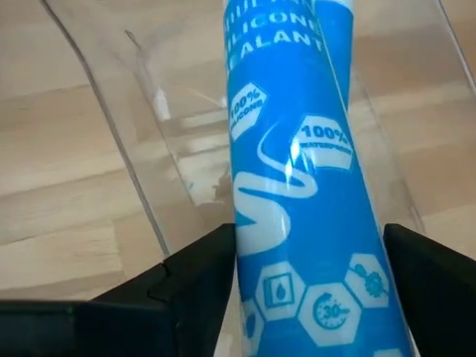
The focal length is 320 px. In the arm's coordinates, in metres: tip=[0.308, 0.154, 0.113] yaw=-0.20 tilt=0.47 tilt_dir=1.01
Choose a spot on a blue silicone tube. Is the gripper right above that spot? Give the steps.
Blue silicone tube: pixel (292, 170)
Where the gripper would land: (300, 238)
Offset right in the picture ≈ -0.005 m
Offset up in the picture ≈ 0.021 m
Picture right, in the arm's axes = (cos(yaw), sin(yaw)) = (cos(-0.20), sin(-0.20)) = (0.980, -0.199)
Picture up, in the arm's axes = (-sin(yaw), cos(yaw)) = (0.199, 0.980)
Move = offset right × picture right + offset up × picture up = -0.005 × (0.980, -0.199) + 0.021 × (0.199, 0.980) = (-0.001, 0.022) m
Target = tip + move = (0.308, 0.154) + (-0.001, 0.022) = (0.307, 0.176) m
Length of the move = √((-0.001)² + 0.022²) = 0.022 m
Lined up (within 0.02 m)? 0.022 ≥ 0.02, so no
